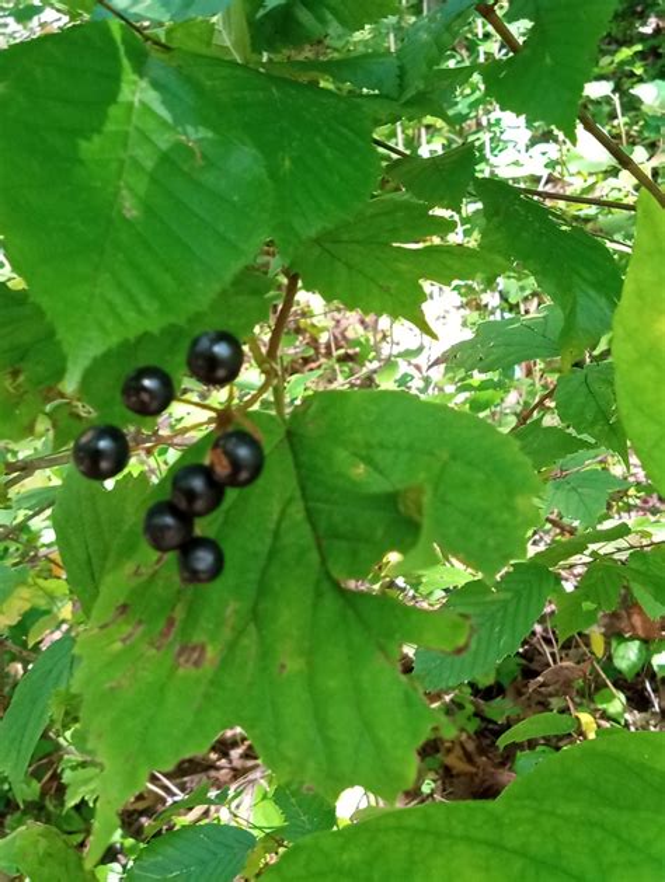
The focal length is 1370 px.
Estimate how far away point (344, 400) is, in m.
0.198
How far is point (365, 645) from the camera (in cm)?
18.6
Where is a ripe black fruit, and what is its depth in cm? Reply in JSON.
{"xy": [101, 452], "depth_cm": 19.2}
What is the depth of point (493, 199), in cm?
28.2
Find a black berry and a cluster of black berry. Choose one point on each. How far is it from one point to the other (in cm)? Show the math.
Black berry: at (236, 459), depth ≈ 18.9 cm
Cluster of black berry: at (185, 480), depth ≈ 18.9 cm
Offset in the image plane ≈ 0.8 cm
Depth offset = 18.9 - 18.9 = 0.0 cm
Total distance = √(offset in the image plane² + depth offset²) = √(0.8² + 0.0²) = 0.8 cm
